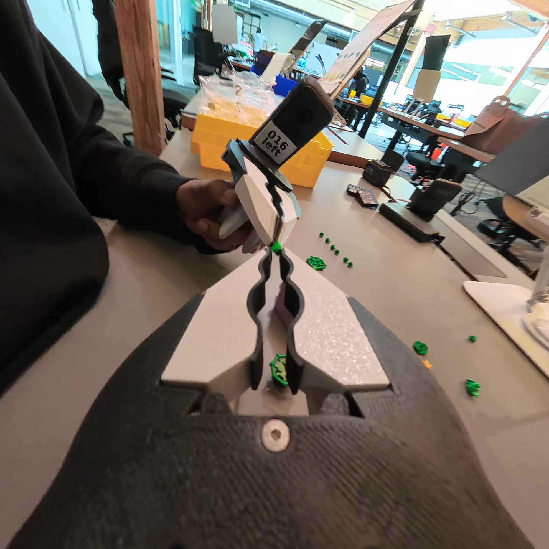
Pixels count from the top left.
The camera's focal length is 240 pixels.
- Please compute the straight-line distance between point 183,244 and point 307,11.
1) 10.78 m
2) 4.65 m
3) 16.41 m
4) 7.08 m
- 4
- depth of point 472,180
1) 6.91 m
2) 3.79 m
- 2
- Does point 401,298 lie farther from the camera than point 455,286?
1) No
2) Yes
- 1
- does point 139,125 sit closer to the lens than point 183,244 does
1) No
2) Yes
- 1
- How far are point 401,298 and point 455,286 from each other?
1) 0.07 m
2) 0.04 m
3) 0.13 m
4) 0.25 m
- 3
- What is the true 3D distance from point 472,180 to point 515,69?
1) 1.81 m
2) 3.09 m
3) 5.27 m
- 2
